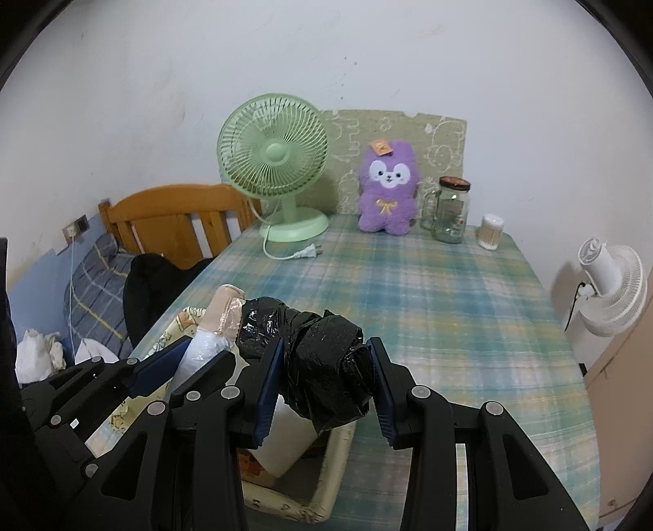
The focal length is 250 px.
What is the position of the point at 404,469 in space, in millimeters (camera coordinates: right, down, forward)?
(77, 181, 183)

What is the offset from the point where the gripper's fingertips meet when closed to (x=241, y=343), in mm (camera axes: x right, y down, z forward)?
(-48, -2, 4)

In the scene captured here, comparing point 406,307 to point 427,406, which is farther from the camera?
point 406,307

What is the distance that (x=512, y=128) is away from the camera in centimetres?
39.4

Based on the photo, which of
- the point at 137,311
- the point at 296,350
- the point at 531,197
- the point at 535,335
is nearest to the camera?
the point at 296,350

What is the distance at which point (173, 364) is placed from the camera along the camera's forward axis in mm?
124

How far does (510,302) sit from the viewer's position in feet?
1.139

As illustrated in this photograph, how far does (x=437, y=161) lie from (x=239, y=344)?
594mm

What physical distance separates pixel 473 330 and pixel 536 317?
14.4 centimetres

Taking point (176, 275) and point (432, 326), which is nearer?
point (432, 326)

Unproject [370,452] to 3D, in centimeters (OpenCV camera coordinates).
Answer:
(4.5, 16.9, 20.3)

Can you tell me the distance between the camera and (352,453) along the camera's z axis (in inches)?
8.07

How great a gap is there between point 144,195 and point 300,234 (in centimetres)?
70.9

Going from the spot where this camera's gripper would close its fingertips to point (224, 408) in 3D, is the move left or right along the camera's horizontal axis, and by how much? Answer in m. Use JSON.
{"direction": "left", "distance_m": 0.033}

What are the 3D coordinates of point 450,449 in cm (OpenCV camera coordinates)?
(3.4, 4.5, 5.0)

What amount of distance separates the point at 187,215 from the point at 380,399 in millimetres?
893

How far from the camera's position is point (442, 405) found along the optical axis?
0.068 meters

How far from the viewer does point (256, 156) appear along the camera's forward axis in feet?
1.313

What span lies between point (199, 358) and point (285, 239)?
17.64 inches

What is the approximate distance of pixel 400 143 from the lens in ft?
1.635

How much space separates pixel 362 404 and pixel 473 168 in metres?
0.624

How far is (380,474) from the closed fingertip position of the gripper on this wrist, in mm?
164

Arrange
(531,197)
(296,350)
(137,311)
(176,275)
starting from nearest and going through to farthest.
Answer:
(296,350) < (531,197) < (137,311) < (176,275)

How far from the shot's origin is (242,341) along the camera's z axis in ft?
0.435

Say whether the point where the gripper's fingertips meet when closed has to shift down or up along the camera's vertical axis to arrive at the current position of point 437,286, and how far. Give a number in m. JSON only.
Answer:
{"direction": "up", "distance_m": 0.028}

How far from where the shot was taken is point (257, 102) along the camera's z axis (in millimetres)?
347

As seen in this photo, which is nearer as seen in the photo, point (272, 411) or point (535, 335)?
point (272, 411)
